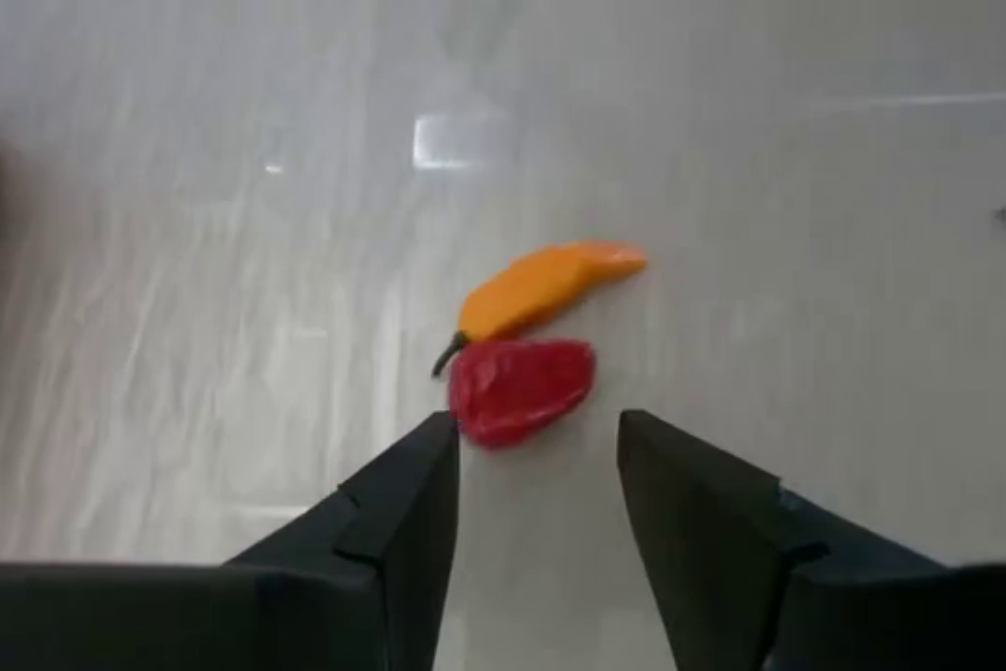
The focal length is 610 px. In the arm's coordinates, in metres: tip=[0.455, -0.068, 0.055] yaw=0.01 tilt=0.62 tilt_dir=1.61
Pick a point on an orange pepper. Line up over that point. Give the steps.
Orange pepper: at (544, 282)
Where the gripper would land: (528, 468)
Offset right in the picture ~ 0.004 m
Offset up in the picture ~ 0.047 m
Picture right, in the arm's axes = (cos(yaw), sin(yaw)) = (cos(0.01), sin(0.01)) = (1.000, 0.010)
Picture up, in the arm's axes = (-sin(yaw), cos(yaw)) = (-0.010, 1.000)
Move = offset right * picture right + offset up * picture up = 0.004 * (1.000, 0.010) + 0.047 * (-0.010, 1.000) = (0.004, 0.047) m
New position = tip + move = (0.455, -0.068) + (0.004, 0.047) = (0.459, -0.021) m
Distance to move = sqrt(0.004**2 + 0.047**2) = 0.047 m
Lined up before moving (within 0.02 m)? 0.047 >= 0.02, so no
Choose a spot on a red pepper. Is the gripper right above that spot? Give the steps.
Red pepper: at (519, 381)
Where the gripper would land: (528, 468)
Offset right in the picture ~ -0.002 m
Offset up in the picture ~ 0.019 m
Picture right, in the arm's axes = (cos(yaw), sin(yaw)) = (cos(0.01), sin(0.01)) = (1.000, 0.010)
Picture up, in the arm's axes = (-sin(yaw), cos(yaw)) = (-0.010, 1.000)
Move = offset right * picture right + offset up * picture up = -0.002 * (1.000, 0.010) + 0.019 * (-0.010, 1.000) = (-0.002, 0.019) m
New position = tip + move = (0.455, -0.068) + (-0.002, 0.019) = (0.453, -0.049) m
Distance to move = sqrt((-0.002)**2 + 0.019**2) = 0.019 m
Lined up (within 0.02 m)? 0.019 < 0.02, so yes
